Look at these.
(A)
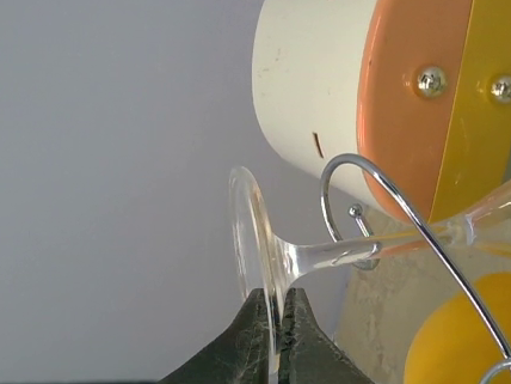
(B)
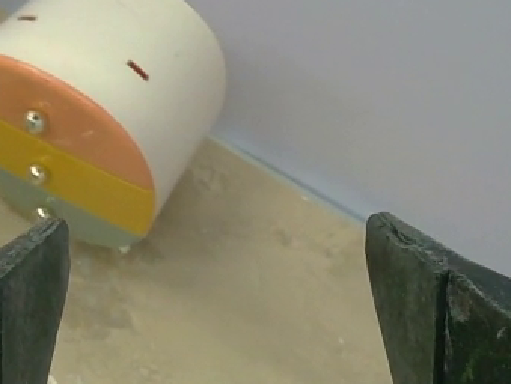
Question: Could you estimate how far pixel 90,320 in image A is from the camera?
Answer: 0.575 metres

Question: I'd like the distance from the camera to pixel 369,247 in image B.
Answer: 0.147 metres

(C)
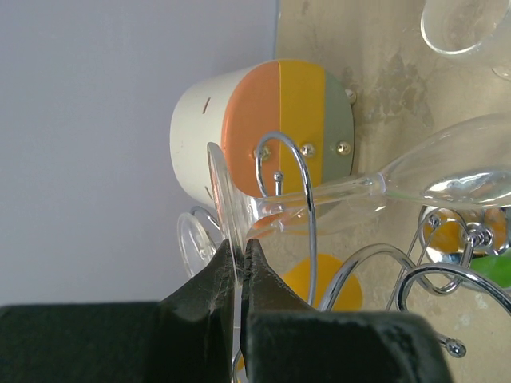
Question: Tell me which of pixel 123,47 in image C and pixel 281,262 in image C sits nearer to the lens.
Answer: Pixel 123,47 in image C

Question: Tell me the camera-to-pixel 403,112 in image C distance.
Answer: 0.440 metres

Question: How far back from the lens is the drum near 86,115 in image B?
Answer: 0.470 metres

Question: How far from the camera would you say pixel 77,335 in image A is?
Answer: 0.575 metres

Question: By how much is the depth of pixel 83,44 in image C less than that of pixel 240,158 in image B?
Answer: 0.324 metres

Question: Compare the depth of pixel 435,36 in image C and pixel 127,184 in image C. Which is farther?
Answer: Pixel 127,184 in image C

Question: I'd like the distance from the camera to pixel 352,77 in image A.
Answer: 0.302 metres

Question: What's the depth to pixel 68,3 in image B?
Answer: 0.519 metres

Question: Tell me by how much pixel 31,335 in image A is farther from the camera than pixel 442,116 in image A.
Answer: 0.228 metres

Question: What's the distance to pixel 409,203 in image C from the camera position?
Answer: 0.452 metres

